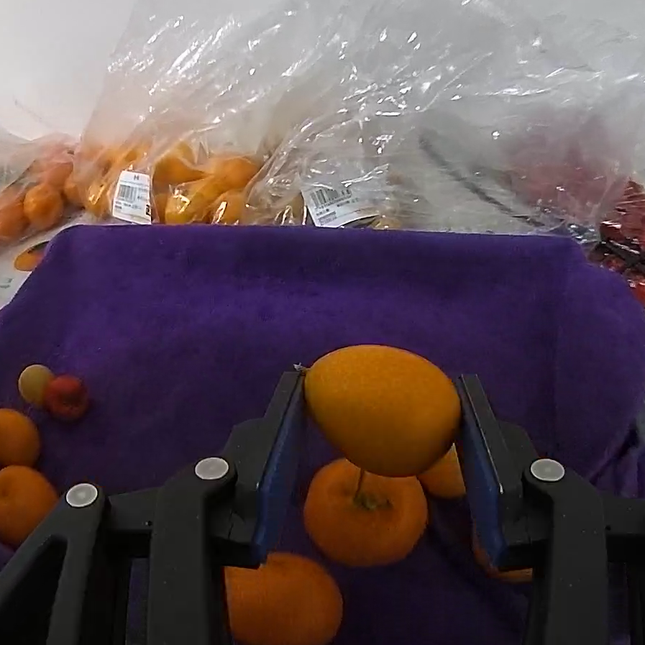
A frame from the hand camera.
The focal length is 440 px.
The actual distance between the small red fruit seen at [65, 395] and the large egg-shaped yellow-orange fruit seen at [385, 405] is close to 6.9 in.
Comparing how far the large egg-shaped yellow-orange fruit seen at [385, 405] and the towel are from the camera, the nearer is the large egg-shaped yellow-orange fruit.
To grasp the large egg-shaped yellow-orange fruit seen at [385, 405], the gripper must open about 1.5 in.
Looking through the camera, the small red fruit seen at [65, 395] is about 6.8 in away.
